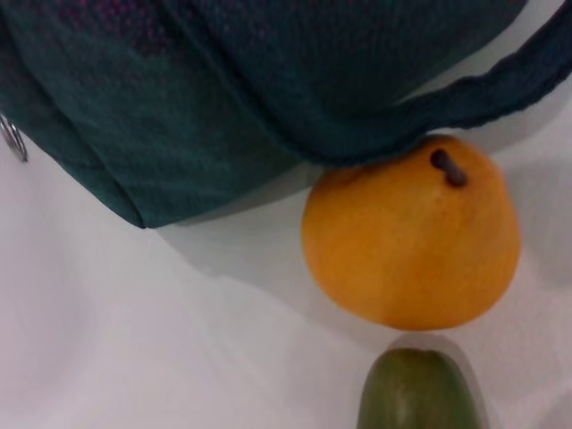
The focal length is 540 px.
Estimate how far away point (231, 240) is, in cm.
23.4
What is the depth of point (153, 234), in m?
0.239
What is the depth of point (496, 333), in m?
0.206
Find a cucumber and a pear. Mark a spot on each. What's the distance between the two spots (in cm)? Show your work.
Cucumber: pixel (416, 392), depth ≈ 17.6 cm
Pear: pixel (410, 236), depth ≈ 17.2 cm
Gap across the image ≈ 5.1 cm
Depth gap = 17.6 - 17.2 = 0.4 cm
Distance = √(gap across the image² + depth gap²) = √(5.1² + 0.4²) = 5.1 cm
